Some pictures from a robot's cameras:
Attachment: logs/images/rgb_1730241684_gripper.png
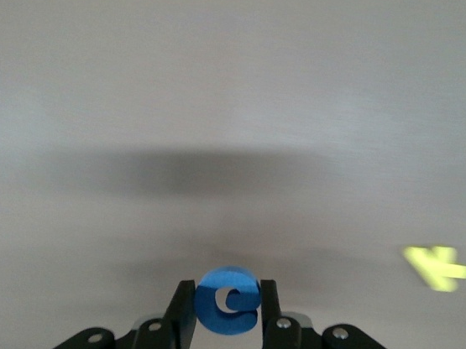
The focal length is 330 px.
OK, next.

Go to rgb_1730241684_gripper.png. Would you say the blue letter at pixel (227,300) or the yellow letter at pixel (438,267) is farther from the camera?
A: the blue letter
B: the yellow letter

B

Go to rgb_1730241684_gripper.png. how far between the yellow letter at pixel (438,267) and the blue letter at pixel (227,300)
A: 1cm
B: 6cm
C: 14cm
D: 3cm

C

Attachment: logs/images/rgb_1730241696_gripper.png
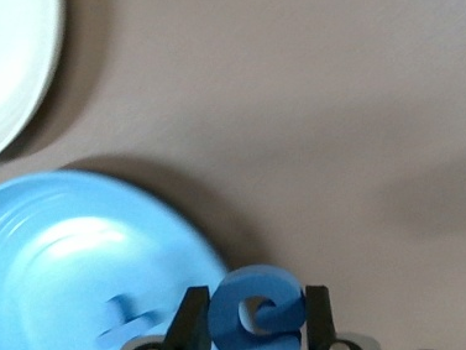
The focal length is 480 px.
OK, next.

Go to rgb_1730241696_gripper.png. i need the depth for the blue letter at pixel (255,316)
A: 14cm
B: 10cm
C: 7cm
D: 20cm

A

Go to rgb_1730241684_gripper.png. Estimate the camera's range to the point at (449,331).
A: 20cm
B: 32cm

A

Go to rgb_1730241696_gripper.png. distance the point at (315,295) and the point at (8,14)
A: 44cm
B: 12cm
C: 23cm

C

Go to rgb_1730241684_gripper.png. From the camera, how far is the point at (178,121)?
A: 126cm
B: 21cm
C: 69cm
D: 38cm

B

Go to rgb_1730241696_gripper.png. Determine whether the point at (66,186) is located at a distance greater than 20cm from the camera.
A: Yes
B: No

A

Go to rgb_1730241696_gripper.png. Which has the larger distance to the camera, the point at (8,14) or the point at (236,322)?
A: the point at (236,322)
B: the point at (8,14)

B

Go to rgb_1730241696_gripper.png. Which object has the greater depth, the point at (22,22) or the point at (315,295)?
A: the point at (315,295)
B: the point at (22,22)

B

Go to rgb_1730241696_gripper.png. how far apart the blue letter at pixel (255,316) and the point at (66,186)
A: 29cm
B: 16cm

B

